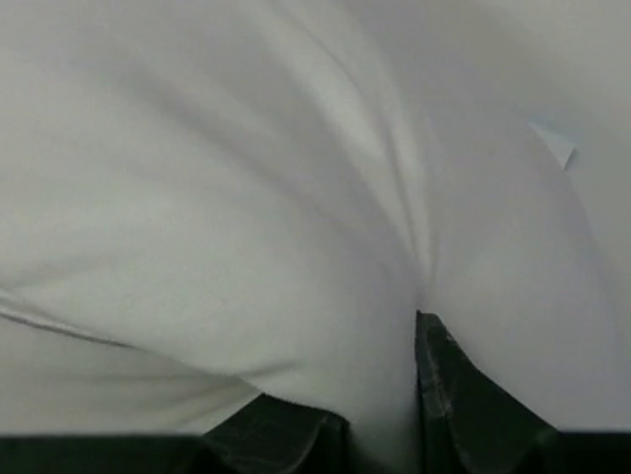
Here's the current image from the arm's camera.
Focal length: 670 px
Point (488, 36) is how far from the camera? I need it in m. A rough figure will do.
0.40 m

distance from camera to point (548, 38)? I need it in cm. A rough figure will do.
39 cm

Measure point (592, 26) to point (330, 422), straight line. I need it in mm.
380 mm

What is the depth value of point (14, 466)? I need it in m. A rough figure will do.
0.04 m

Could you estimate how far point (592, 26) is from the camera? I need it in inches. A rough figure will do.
15 in

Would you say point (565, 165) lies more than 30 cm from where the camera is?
Yes

